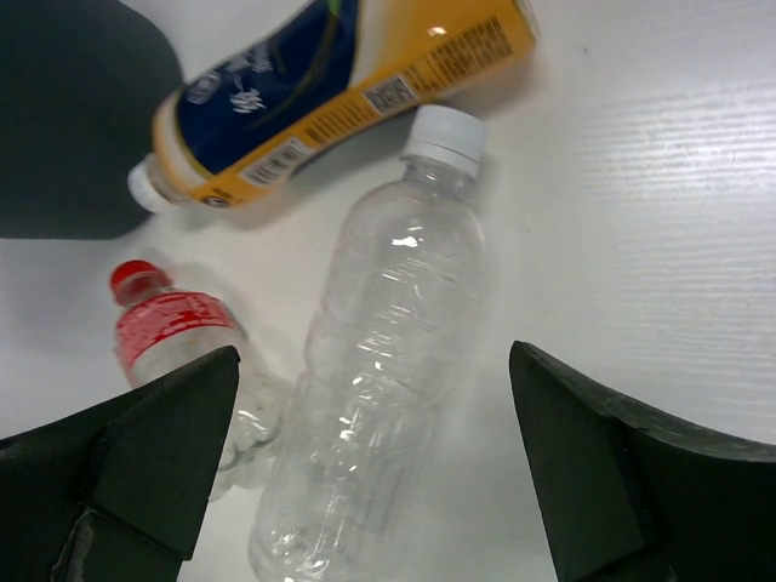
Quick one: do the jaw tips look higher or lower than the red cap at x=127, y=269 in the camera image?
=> lower
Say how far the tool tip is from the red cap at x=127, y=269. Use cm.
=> about 21.4 centimeters
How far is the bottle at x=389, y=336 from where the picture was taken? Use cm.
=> about 17.8 centimeters
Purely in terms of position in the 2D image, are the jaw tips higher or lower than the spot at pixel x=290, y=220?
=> lower
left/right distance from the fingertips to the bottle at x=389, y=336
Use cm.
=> 0.5 centimeters to the right
